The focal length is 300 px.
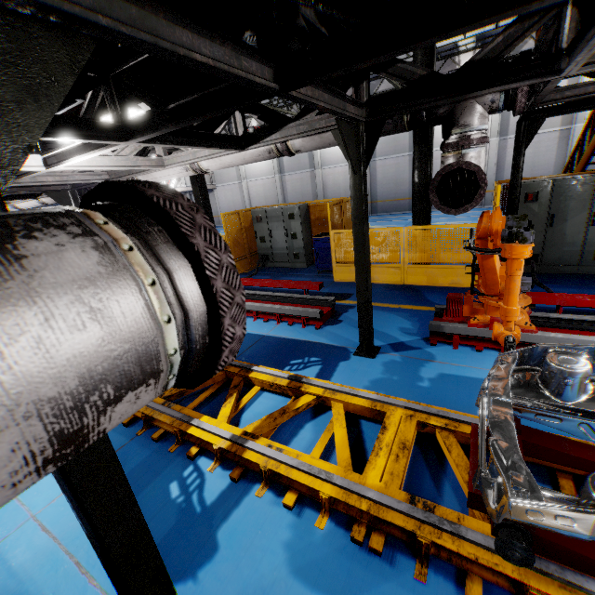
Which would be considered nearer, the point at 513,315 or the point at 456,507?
the point at 456,507

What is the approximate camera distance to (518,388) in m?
2.69

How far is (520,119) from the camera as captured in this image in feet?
18.2

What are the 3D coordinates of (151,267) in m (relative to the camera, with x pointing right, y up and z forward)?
(-0.30, 0.06, 0.61)

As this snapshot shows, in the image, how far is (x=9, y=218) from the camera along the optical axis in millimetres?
523

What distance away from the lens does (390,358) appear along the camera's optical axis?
473 centimetres

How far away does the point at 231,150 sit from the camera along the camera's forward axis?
15.3 feet

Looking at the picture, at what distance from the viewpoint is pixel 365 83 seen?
364 cm

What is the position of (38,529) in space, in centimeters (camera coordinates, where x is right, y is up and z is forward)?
(-245, -219, 281)

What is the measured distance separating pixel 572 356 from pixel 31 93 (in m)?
3.84

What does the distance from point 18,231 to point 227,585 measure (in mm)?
2847

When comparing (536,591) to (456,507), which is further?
(456,507)

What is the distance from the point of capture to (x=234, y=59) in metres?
1.85

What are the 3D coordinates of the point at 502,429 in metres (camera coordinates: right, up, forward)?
(1.42, -0.91, 2.06)

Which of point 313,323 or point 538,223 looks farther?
point 538,223

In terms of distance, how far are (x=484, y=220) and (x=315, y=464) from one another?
3192 millimetres

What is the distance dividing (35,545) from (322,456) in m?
2.72

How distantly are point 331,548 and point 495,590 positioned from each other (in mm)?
1127

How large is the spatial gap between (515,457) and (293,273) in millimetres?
8702

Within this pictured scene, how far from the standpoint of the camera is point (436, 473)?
112 inches

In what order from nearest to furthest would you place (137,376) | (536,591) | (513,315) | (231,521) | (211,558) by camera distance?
(137,376) < (536,591) < (211,558) < (231,521) < (513,315)

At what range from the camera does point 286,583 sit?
219 cm

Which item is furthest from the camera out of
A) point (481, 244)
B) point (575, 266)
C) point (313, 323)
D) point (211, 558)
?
point (575, 266)
